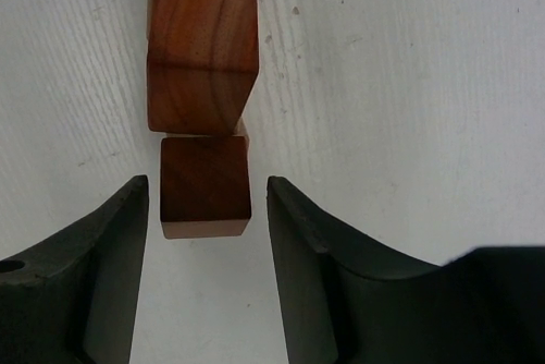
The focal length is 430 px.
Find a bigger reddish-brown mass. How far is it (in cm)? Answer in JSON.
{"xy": [200, 39], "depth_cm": 12.3}
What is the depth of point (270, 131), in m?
0.20
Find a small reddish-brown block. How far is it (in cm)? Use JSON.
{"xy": [203, 198], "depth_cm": 14.9}
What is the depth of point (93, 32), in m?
0.18
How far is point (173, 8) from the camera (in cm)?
12.3
